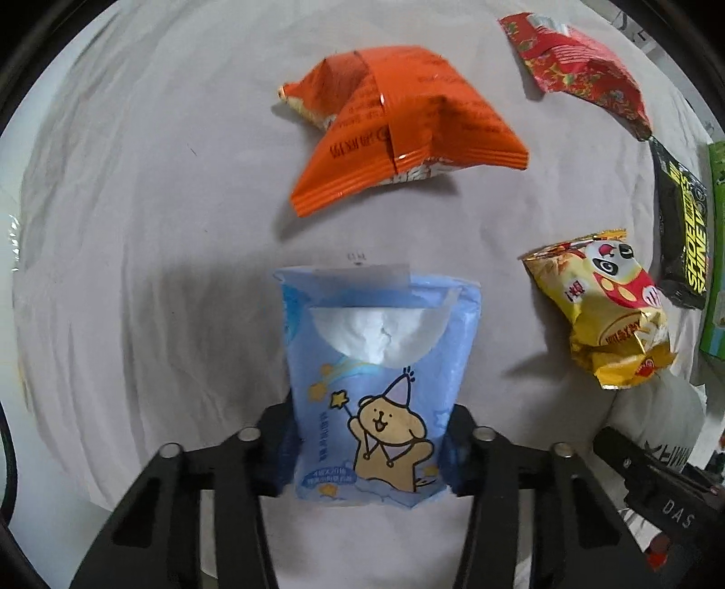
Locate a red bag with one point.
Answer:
(580, 73)

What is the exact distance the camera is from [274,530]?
0.123 metres

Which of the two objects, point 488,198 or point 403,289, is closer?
point 403,289

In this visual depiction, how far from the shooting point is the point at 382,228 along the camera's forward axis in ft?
0.339

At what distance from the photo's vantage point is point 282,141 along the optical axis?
0.101 metres

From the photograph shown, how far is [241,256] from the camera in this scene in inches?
4.18

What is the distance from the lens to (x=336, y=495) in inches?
3.08

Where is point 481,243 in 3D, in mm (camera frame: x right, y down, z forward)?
(47, -26, 102)

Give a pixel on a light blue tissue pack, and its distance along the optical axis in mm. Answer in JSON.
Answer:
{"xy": [379, 376], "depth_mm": 76}

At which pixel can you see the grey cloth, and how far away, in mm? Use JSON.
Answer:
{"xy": [159, 227], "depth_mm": 105}

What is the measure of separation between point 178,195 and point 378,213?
0.315 ft

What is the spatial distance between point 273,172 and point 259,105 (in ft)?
0.133

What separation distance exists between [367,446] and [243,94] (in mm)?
163

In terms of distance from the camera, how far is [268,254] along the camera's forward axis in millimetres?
106

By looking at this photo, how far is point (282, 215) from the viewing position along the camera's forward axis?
104 mm

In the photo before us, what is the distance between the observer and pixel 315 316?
0.076 m

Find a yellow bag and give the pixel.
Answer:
(607, 308)

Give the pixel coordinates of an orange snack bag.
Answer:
(399, 132)

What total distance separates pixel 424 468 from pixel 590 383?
0.100 m

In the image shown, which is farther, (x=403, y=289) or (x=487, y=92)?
(x=487, y=92)

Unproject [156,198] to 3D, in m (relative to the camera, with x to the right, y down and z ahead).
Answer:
(-0.106, -0.055, 0.104)
